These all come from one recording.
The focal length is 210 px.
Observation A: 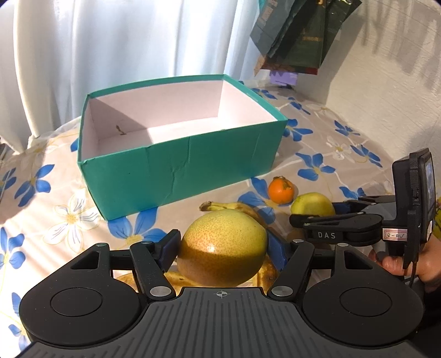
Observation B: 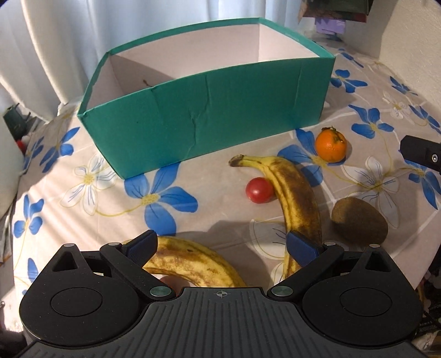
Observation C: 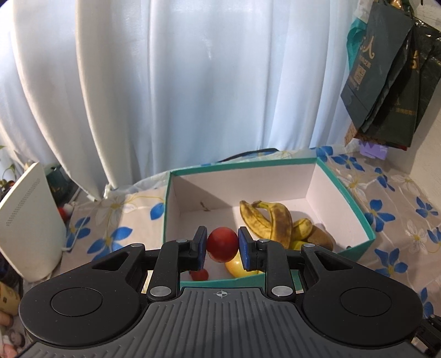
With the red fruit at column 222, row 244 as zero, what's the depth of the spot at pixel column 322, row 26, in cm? 26.2
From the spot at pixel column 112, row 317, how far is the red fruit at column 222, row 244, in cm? 8.3
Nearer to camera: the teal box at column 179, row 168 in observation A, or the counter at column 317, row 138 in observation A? teal box
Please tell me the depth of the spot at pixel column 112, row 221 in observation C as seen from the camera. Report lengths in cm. 40.1
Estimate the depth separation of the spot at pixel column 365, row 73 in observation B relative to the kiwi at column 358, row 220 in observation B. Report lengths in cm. 20.7
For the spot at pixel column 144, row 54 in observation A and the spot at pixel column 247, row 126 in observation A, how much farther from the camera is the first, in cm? 20.9
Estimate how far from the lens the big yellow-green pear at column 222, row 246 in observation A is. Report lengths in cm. 10.7
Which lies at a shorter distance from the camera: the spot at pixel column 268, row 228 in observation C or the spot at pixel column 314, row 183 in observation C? spot at pixel column 268, row 228 in observation C
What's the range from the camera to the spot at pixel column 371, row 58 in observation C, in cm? 31.0
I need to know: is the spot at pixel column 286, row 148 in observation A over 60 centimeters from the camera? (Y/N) N
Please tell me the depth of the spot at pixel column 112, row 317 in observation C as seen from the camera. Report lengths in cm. 4.5
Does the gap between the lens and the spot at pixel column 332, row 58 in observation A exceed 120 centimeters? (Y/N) N
